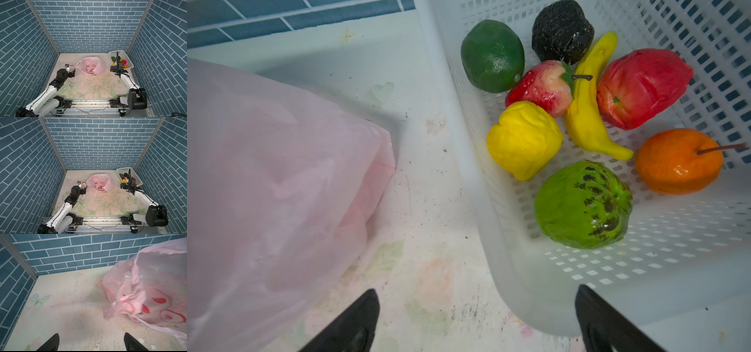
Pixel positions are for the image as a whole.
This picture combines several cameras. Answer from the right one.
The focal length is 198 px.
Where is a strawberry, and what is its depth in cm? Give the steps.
Pixel: (541, 86)
Edges: (520, 81), (571, 92)
Size in the image = √((571 - 520)² + (92 - 81)²) = 52 px
Real size ≈ 5.4 cm
Depth = focal length × real size / size in the image = 198 × 5.4 / 52 = 20.6 cm
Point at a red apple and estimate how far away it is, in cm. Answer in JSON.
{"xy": [642, 86], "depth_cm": 18.4}
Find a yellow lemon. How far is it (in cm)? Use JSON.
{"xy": [525, 138], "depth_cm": 17.6}
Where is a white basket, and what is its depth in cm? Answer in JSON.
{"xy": [492, 243], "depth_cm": 11.9}
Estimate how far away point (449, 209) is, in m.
0.233
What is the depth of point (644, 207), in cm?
21.2
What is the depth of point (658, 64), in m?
0.181
